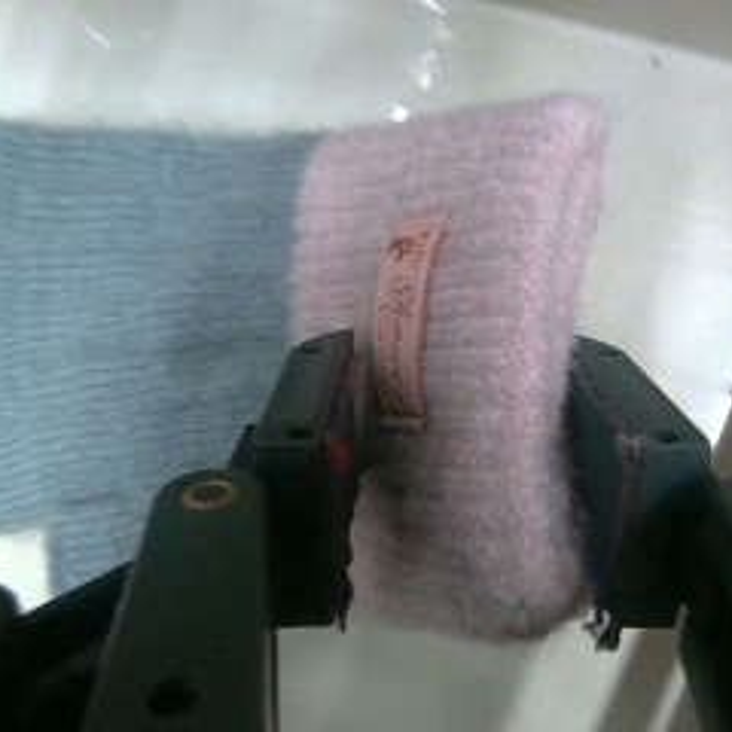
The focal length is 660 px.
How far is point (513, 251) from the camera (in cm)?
8.9
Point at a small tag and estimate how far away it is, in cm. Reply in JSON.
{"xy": [407, 266], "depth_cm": 9.5}
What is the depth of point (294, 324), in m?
0.12
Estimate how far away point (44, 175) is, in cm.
14.3
